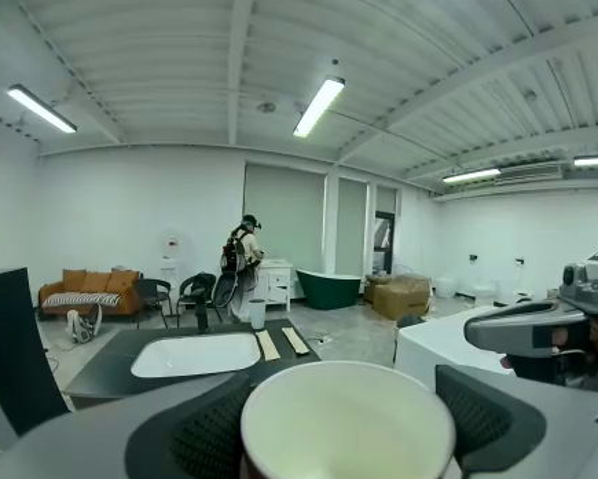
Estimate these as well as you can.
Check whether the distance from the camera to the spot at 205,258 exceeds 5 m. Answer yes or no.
no
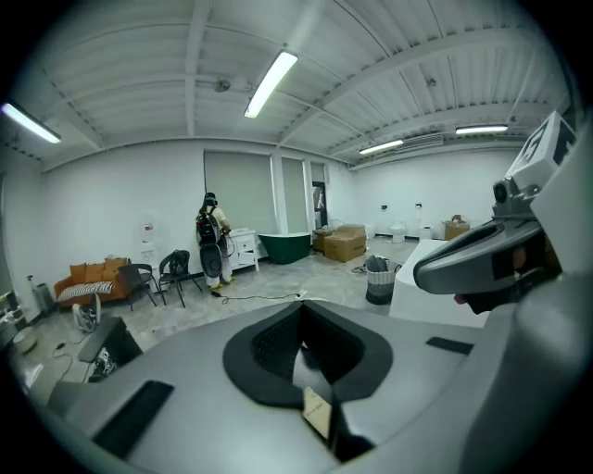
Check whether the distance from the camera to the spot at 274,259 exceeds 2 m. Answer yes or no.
yes
